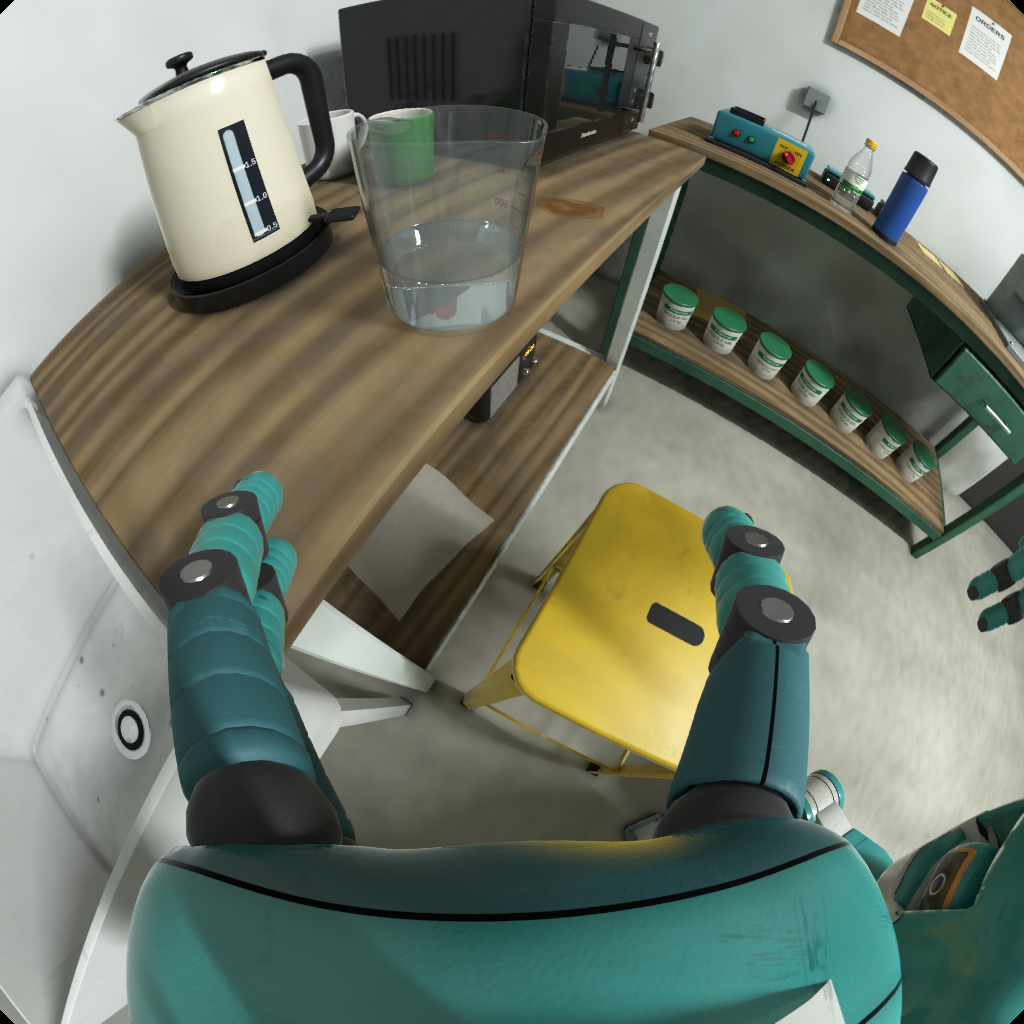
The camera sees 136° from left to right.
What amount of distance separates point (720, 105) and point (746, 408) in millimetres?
1150

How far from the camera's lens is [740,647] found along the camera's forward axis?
70 millimetres

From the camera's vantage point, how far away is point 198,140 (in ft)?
0.565

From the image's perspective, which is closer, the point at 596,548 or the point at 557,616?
the point at 557,616

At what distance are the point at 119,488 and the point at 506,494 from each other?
0.812 meters

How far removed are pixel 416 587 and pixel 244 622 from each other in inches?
33.12

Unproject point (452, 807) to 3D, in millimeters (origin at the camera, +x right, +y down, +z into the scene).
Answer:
(-140, 694, 840)

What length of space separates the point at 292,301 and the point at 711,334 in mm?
1323

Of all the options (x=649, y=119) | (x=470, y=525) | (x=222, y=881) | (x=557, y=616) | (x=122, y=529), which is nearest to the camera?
(x=222, y=881)

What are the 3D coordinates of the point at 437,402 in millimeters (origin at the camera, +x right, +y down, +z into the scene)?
(-46, -68, 260)

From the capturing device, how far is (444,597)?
2.854 ft

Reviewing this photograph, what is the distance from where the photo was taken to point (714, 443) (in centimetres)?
134.9

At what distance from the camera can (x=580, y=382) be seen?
45.44 inches

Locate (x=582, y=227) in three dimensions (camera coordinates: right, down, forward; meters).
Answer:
(0.074, -0.299, 0.381)

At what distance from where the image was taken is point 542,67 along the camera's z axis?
1.022 ft

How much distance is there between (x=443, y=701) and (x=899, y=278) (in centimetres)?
154.7

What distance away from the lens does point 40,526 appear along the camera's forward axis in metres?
0.324

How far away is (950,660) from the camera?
1014 mm

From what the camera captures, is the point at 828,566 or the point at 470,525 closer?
the point at 470,525

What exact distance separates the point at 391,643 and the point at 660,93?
188.2cm

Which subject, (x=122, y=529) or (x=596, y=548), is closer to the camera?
(x=122, y=529)

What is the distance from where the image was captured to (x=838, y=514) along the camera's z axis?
1.264 meters

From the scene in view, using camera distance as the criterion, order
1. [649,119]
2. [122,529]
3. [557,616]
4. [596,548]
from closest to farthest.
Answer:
[122,529] < [557,616] < [596,548] < [649,119]
